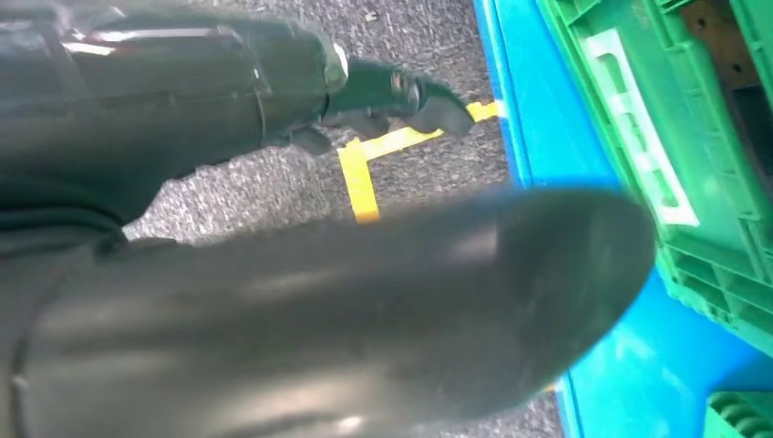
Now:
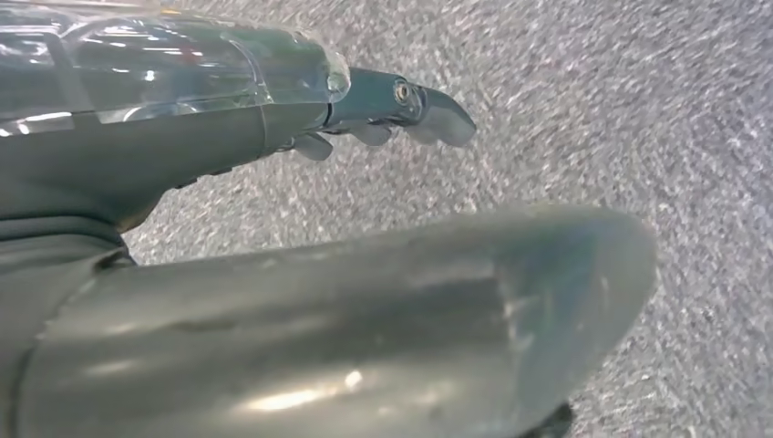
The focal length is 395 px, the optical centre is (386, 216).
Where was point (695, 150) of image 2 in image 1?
hidden
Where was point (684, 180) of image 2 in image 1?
hidden
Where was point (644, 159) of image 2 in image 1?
hidden
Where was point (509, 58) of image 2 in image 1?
out of view
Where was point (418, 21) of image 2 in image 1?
out of view
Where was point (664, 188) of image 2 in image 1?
hidden
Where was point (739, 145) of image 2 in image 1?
hidden
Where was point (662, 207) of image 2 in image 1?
hidden
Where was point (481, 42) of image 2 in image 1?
out of view
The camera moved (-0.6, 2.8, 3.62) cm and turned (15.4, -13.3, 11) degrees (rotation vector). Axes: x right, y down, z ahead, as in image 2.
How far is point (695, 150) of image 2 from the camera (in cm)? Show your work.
In image 1: hidden, so can't triangulate
Depth ~ 54.9 cm
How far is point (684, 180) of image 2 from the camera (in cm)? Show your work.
In image 1: hidden, so can't triangulate
Depth ~ 54.8 cm
